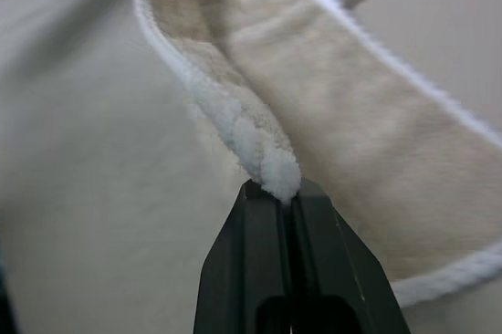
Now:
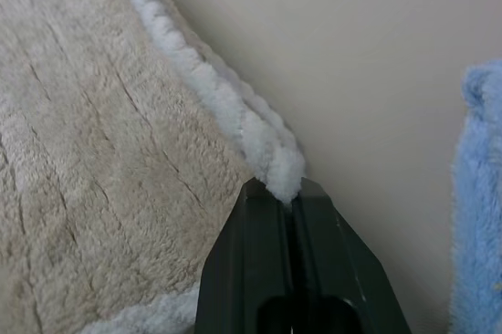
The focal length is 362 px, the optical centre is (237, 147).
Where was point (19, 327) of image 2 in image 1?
hidden
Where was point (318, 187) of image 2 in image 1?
on the gripper
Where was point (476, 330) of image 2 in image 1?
out of view
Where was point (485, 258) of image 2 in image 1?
out of view
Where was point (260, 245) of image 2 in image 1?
on the gripper
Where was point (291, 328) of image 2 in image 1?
on the gripper
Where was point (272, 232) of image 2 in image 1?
on the gripper
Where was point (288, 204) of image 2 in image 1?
on the gripper
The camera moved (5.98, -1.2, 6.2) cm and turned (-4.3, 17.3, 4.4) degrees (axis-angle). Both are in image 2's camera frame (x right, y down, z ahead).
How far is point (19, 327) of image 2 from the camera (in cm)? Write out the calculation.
In image 1: hidden, so can't triangulate
Depth by eye ≈ 8.1 cm
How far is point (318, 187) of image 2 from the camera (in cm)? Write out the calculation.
In image 1: it moves with the camera, so can't triangulate
Depth by eye ≈ 7.7 cm
